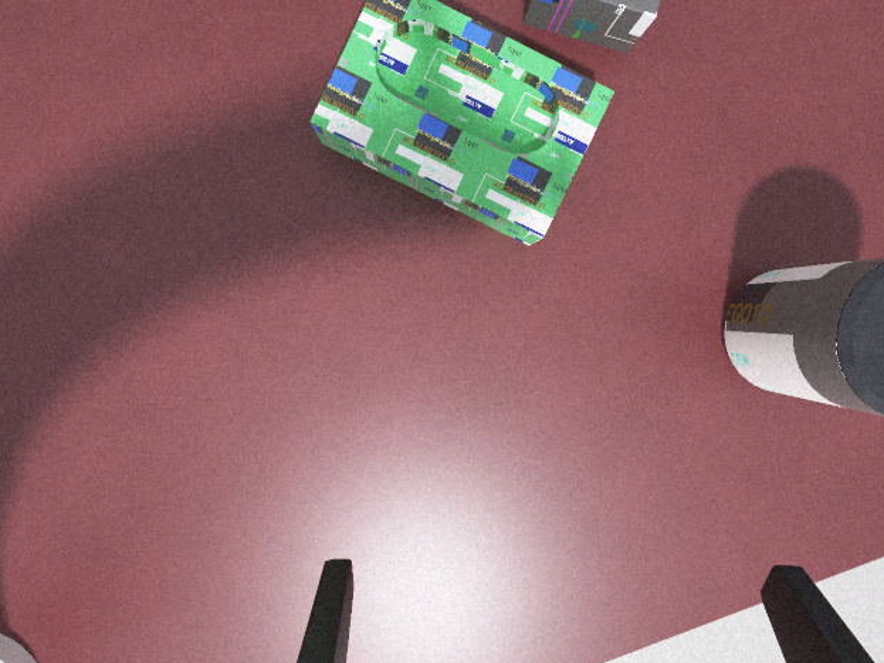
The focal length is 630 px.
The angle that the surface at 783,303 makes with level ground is 90 degrees.
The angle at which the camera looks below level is 87 degrees.
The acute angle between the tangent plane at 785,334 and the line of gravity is 0 degrees.
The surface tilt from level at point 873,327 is 0 degrees.
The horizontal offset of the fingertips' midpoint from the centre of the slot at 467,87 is 17.0 centimetres.
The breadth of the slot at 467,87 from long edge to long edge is 4.2 centimetres.
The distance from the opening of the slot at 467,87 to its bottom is 1.5 centimetres.
